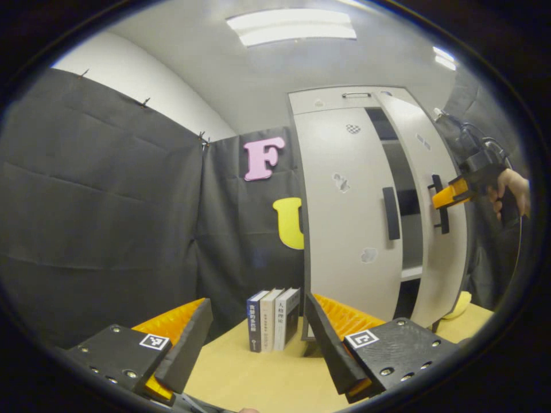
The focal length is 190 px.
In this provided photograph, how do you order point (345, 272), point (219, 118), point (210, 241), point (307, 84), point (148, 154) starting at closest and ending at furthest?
point (345, 272) < point (148, 154) < point (210, 241) < point (307, 84) < point (219, 118)

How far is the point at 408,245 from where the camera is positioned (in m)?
0.65

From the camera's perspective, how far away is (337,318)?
0.10 meters

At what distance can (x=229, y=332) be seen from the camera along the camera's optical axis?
64.9 cm

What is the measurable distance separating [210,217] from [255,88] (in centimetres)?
191.8

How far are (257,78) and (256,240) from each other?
2.06m

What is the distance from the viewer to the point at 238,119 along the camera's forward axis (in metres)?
2.50

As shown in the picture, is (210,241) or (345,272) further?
(210,241)

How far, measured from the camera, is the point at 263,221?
3.797 feet

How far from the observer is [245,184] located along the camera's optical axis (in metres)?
1.24

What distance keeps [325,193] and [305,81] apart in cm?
204.3

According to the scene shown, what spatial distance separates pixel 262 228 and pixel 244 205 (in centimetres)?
21.5

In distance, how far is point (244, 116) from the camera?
243.9cm

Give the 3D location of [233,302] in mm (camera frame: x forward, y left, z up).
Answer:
(1069, 271, -746)

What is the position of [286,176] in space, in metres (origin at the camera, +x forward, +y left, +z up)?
(1.206, -0.073, 0.228)

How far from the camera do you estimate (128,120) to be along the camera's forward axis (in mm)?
647

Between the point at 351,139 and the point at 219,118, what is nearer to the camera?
the point at 351,139

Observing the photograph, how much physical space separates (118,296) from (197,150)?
1.27 m

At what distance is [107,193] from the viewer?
558 mm

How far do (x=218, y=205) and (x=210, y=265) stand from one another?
47.8cm

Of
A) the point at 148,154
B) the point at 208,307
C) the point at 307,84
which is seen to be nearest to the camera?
the point at 208,307

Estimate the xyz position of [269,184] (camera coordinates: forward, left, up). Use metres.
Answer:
(1.211, 0.039, 0.163)

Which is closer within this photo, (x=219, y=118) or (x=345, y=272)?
(x=345, y=272)
